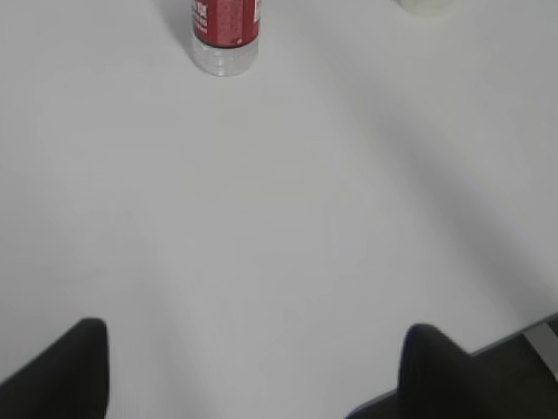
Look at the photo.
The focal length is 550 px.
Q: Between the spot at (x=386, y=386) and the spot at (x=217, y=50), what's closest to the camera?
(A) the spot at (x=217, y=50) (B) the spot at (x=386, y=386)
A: (B)
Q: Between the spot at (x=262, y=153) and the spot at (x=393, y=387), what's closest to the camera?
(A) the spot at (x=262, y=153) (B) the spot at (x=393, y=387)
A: (B)
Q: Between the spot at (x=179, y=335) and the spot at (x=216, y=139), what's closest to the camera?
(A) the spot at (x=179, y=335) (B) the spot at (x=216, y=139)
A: (A)
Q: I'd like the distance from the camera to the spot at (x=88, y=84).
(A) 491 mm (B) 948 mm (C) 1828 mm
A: (A)
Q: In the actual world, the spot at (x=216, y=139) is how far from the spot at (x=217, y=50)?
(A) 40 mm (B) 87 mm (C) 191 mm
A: (B)
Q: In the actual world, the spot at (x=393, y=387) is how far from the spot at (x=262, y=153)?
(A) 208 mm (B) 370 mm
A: (A)
